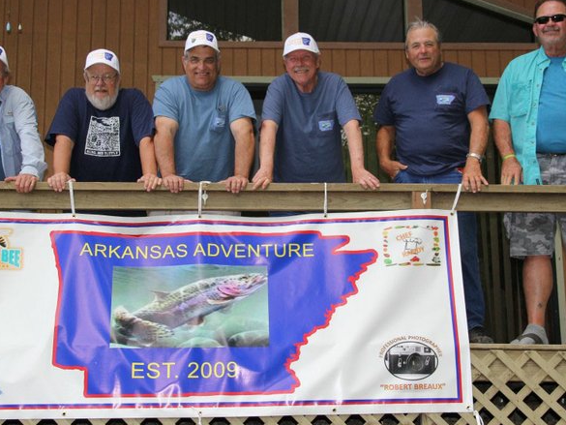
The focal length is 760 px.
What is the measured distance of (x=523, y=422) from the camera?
354 cm

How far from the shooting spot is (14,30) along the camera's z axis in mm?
6344

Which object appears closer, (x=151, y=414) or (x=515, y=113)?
(x=151, y=414)

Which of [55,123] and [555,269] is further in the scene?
[555,269]

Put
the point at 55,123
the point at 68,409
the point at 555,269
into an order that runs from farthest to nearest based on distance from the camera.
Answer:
1. the point at 555,269
2. the point at 55,123
3. the point at 68,409

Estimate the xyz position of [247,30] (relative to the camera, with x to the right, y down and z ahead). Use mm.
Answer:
(-307, -1560, 6532)

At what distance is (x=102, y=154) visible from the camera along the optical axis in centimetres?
411

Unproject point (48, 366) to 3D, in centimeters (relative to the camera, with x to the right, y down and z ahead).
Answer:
(-104, 68, 337)

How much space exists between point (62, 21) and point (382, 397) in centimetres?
447

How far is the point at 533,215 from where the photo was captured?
4028mm

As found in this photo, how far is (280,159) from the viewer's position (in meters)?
4.26

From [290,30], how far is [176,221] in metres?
3.34

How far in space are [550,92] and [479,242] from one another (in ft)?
8.46

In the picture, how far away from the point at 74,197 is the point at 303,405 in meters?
1.46

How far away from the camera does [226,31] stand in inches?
258

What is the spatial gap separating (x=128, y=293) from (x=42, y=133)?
3.18 m

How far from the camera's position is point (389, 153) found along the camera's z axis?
14.5 feet

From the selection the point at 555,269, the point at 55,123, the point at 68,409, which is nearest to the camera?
the point at 68,409

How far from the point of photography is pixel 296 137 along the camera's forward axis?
165 inches

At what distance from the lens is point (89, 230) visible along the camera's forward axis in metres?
3.56

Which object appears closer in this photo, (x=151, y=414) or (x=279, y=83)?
(x=151, y=414)

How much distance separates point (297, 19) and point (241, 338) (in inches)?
149

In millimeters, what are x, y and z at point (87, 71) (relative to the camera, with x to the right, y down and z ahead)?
(-1052, -760, 4089)
